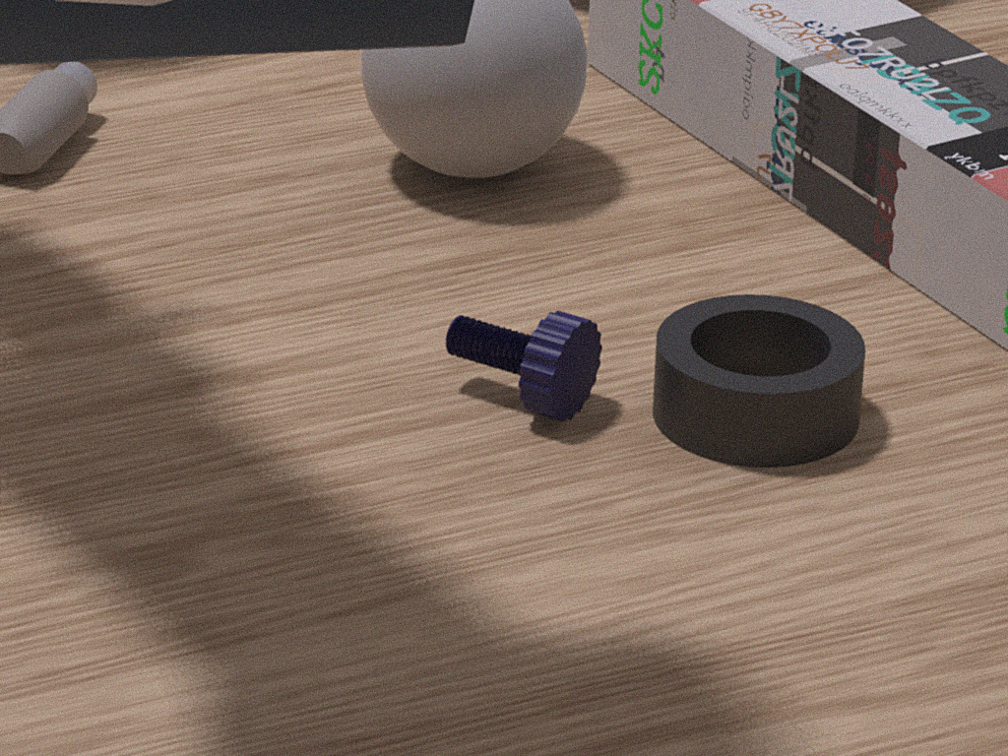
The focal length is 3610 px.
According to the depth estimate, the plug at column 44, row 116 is 36.4 inches from the camera.
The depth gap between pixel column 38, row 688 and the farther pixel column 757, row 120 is 8.2 inches.
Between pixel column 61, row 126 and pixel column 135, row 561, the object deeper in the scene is pixel column 61, row 126.
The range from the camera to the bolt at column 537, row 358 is 31.9 inches.
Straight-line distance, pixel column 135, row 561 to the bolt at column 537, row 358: 4.2 inches.
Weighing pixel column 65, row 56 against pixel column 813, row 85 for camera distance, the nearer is pixel column 65, row 56.
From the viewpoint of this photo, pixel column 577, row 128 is 37.9 inches away.
